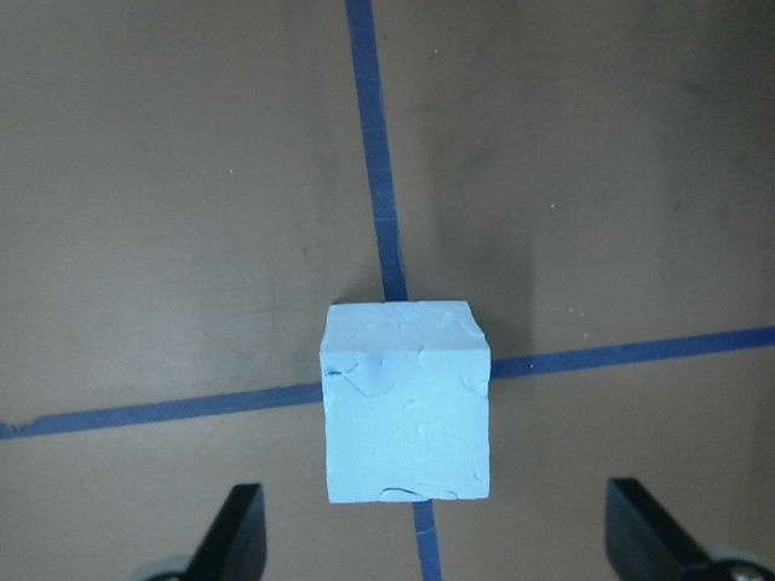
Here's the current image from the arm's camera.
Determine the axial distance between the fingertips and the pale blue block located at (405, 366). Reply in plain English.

Depth-wise, along the approach, the pale blue block located at (405, 366) lies in front of the fingers by 1.5 in.

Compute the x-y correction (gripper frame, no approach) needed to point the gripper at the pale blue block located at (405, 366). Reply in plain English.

To center the pale blue block located at (405, 366) on the tool axis, the gripper moves 0.3 in to the left and 1.1 in up.

